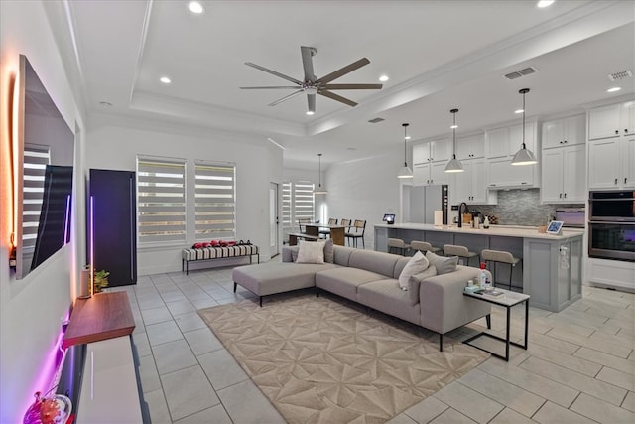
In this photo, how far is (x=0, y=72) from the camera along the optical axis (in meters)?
1.17

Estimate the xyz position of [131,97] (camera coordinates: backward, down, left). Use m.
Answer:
(-4.80, -1.79, 2.92)

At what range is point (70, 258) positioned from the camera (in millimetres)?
3242

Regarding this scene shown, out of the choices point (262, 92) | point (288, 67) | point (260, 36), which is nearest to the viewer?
point (260, 36)

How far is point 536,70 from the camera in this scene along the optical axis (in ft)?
12.4

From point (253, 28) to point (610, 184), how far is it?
229 inches

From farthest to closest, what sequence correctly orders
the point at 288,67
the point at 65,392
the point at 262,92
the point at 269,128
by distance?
the point at 269,128
the point at 262,92
the point at 288,67
the point at 65,392

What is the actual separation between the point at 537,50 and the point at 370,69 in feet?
6.26

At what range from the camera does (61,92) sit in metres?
2.72

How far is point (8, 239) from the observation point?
1233mm

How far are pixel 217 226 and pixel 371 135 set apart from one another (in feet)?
13.4

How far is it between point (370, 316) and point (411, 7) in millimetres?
3386

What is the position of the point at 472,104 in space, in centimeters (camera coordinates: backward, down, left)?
(-502, -176, -255)

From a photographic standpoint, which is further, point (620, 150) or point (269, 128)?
point (269, 128)

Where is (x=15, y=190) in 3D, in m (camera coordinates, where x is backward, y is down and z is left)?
(-1.26, -0.09, 1.24)

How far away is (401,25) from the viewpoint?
327cm

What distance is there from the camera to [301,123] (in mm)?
7004

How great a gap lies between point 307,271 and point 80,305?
2663 mm

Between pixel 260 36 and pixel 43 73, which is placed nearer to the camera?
pixel 43 73

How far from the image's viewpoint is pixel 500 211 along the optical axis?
6.59 metres

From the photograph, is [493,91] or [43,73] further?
[493,91]

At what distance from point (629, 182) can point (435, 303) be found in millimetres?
4265

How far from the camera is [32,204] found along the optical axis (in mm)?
1461
